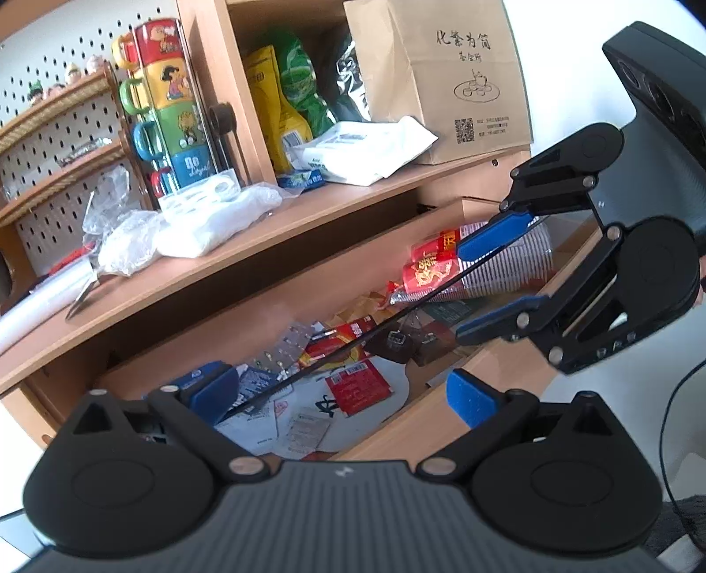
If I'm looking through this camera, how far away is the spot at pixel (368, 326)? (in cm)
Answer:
approx. 46.0 centimeters
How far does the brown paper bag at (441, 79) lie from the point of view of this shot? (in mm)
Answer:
approx. 323 millimeters
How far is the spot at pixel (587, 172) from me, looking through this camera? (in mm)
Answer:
approx. 126 millimeters
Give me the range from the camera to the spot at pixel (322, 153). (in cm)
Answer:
approx. 36.4 centimeters
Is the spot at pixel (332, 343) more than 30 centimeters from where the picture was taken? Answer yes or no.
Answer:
yes
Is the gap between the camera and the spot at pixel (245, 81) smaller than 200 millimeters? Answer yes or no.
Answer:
no
